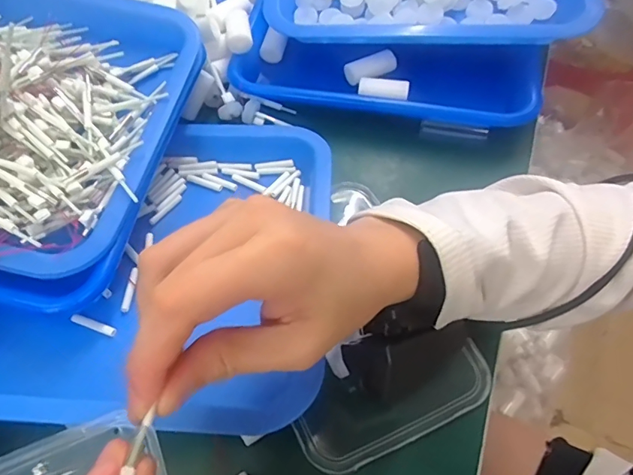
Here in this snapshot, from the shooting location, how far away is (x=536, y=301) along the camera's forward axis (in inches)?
10.86

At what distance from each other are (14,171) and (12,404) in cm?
13.2

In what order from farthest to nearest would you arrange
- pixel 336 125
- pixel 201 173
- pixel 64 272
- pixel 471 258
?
pixel 336 125
pixel 201 173
pixel 64 272
pixel 471 258

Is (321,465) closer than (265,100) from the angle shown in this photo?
Yes

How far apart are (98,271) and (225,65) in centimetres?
21.2

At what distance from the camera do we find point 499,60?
40.2 centimetres

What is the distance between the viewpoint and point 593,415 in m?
0.962

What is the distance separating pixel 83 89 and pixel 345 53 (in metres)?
0.213

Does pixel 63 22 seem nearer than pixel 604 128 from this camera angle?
Yes

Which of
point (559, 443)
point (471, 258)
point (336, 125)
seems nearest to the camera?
point (471, 258)

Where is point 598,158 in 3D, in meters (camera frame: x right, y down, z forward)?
(0.561, -0.158, 0.973)

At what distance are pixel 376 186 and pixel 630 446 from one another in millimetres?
917

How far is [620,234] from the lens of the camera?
27.5cm

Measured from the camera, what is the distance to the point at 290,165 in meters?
0.354

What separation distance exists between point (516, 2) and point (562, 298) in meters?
0.260

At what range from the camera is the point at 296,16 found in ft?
1.331

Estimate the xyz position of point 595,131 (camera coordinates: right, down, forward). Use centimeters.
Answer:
(50.4, -19.3, 88.1)

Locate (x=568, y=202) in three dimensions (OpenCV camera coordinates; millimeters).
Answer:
(143, -20, 279)

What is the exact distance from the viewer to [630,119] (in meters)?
0.823

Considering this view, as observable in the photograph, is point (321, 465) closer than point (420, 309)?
No

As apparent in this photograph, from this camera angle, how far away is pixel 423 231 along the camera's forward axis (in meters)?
0.217

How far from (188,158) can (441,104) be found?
0.200m

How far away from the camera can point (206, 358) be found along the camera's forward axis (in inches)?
6.50
